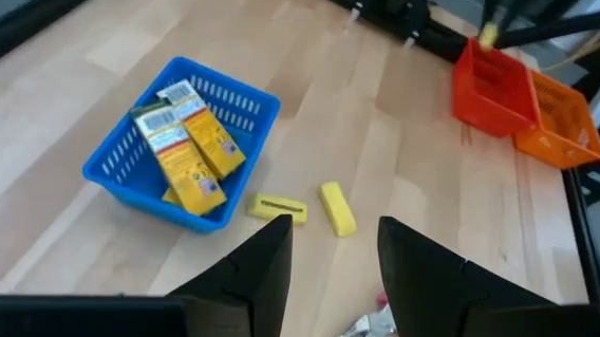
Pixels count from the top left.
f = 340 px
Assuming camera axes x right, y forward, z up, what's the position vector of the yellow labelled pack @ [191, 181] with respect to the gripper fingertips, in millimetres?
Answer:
(-104, 181, 10)
